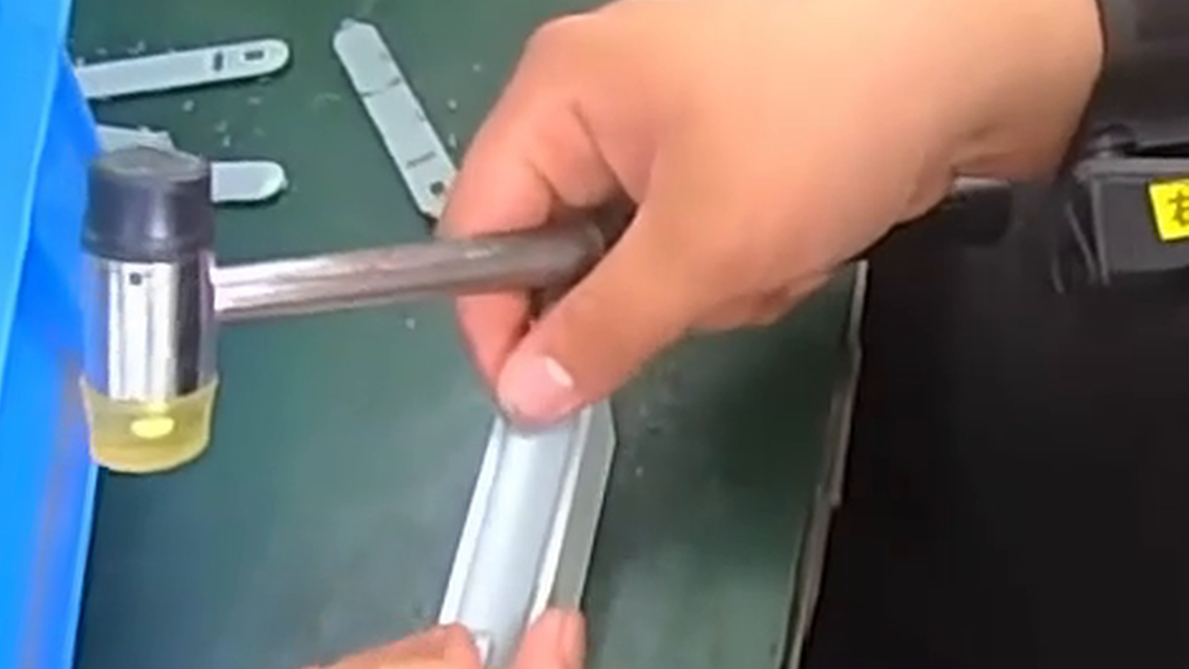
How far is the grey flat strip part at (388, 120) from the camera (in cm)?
46.8
